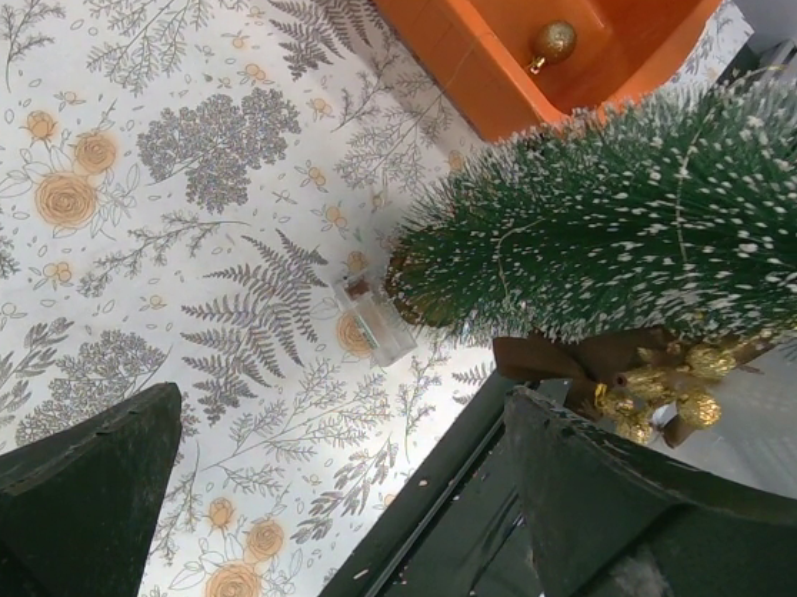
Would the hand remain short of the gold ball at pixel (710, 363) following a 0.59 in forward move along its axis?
Yes.
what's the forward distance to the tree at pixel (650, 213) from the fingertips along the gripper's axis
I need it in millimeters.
Around 52 mm to go.
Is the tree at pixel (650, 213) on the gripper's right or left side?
Right for the tree at pixel (650, 213).
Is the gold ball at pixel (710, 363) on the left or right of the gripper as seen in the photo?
Right, I think.
